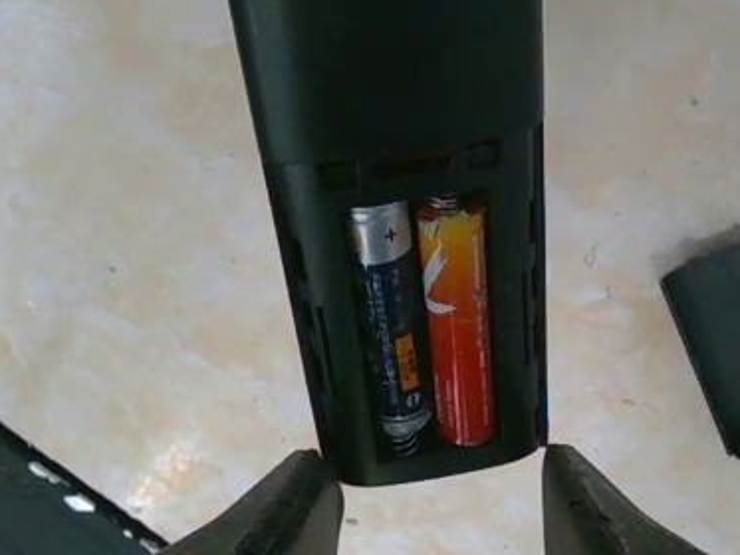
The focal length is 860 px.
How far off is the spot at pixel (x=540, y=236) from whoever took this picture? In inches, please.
Roughly 4.8 in
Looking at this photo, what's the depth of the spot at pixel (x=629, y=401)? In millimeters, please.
Roughly 249 mm
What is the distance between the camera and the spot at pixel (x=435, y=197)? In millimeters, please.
Roughly 114 mm
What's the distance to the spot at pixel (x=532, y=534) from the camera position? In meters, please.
Roughly 0.273 m
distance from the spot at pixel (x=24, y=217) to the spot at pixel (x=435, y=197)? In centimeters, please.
Roughly 20.0 cm
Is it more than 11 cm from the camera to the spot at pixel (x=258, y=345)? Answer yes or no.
Yes
